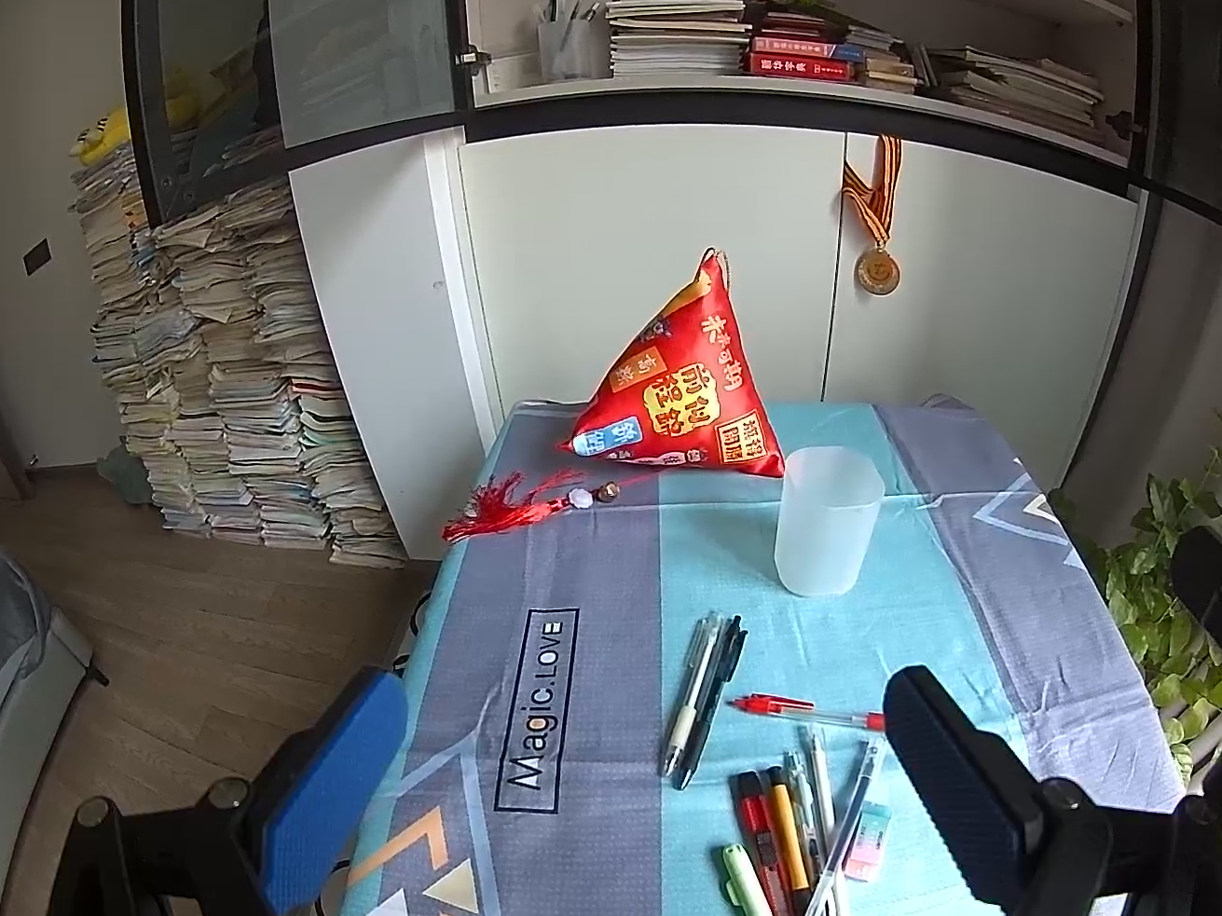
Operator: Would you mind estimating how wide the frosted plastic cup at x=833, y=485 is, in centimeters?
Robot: About 6.9 centimeters.
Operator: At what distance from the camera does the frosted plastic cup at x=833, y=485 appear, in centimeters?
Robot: About 42.6 centimeters.
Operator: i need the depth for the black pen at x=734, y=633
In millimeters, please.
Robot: About 401 millimeters.
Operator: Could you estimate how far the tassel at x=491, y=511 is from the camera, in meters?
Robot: About 0.512 meters.
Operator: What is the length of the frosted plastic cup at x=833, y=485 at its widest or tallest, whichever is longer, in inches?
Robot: About 4.5 inches.
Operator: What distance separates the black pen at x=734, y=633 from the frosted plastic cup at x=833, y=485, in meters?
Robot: About 0.136 meters.
